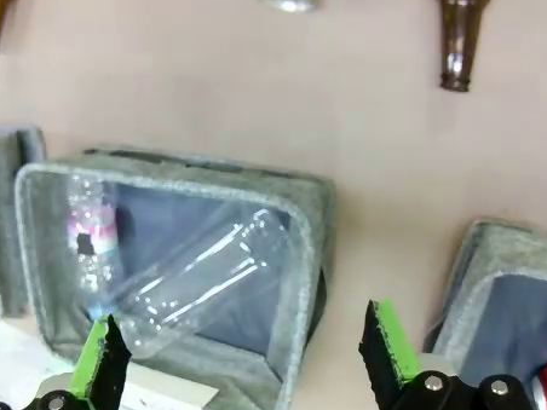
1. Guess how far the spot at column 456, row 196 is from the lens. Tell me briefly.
The estimated depth of the spot at column 456, row 196 from the camera is 15.0 inches.
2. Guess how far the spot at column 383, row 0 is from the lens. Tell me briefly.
The estimated depth of the spot at column 383, row 0 from the camera is 14.8 inches.
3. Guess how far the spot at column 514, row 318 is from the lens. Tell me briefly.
The estimated depth of the spot at column 514, row 318 from the camera is 14.4 inches.
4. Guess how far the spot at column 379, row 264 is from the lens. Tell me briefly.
The estimated depth of the spot at column 379, row 264 from the camera is 16.6 inches.
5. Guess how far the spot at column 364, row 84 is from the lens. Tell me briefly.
The estimated depth of the spot at column 364, row 84 from the camera is 15.7 inches.
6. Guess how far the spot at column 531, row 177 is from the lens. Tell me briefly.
The estimated depth of the spot at column 531, row 177 from the camera is 13.8 inches.
